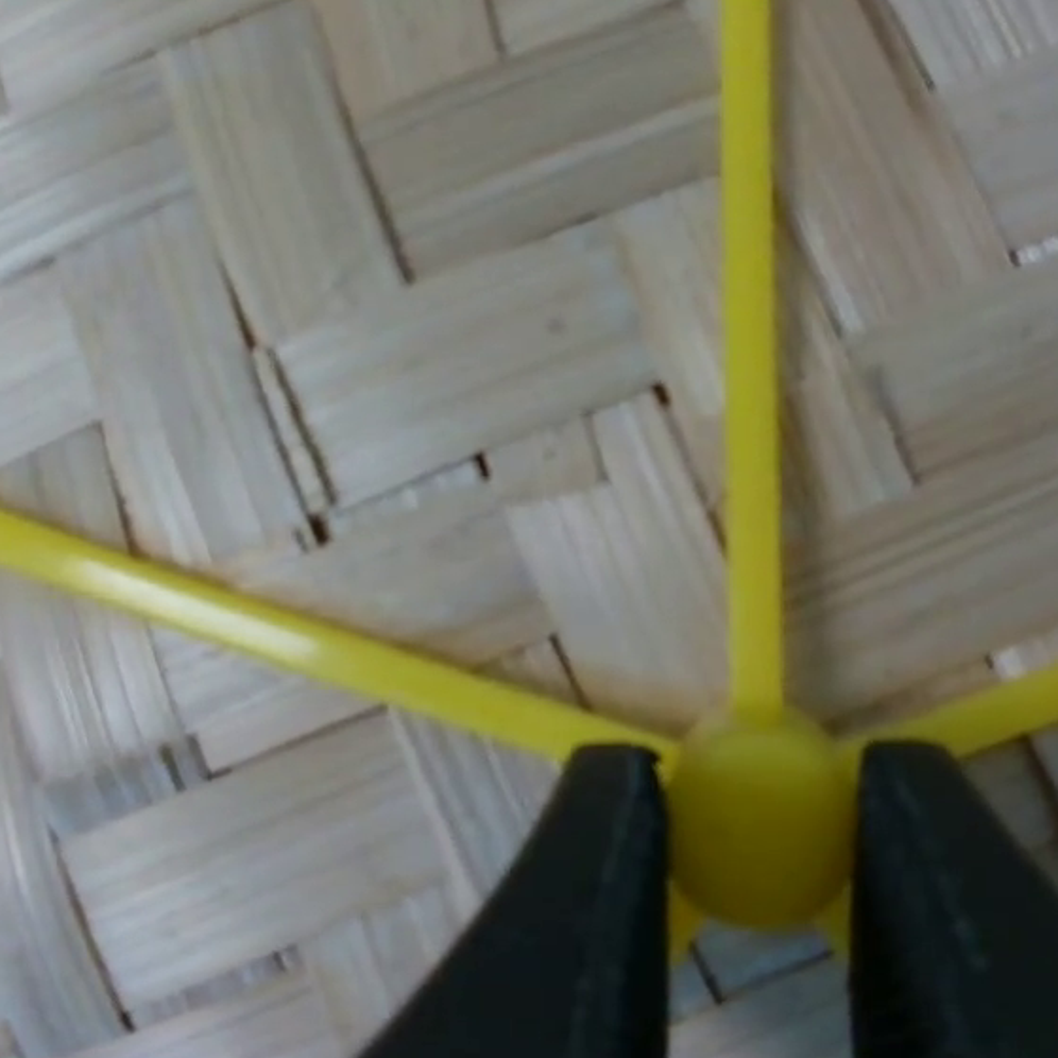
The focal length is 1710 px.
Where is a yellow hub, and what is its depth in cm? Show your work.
Pixel: (766, 779)
Edge pixels: (762, 720), (762, 928)
Span in pixels = 928 - 720 = 208 px
Real span ≈ 1.4 cm
Distance = focal length × real span / span in pixels = 1710 × 1.4 / 208 = 11.5 cm
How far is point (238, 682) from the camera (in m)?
0.137
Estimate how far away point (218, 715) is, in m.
0.137
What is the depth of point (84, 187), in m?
0.140
